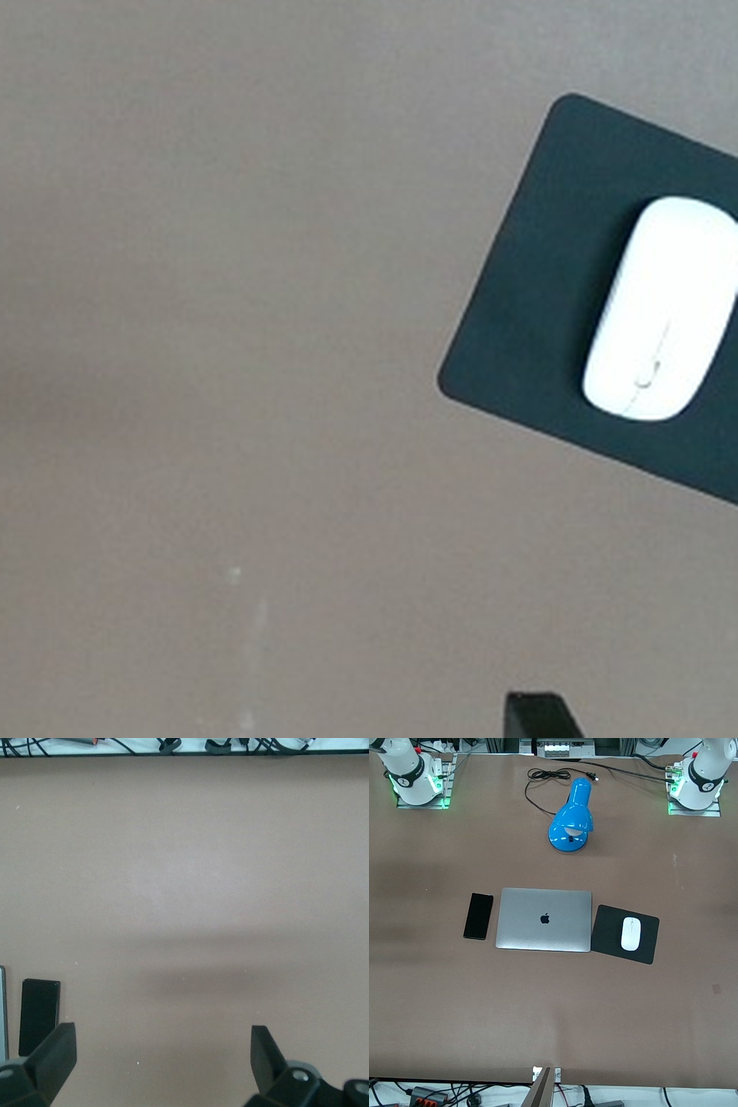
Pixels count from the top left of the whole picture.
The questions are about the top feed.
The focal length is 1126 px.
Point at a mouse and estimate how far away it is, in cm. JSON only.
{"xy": [666, 308], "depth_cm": 53.7}
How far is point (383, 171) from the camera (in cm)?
55.0
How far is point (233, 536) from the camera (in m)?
0.59
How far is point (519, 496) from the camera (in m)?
0.58
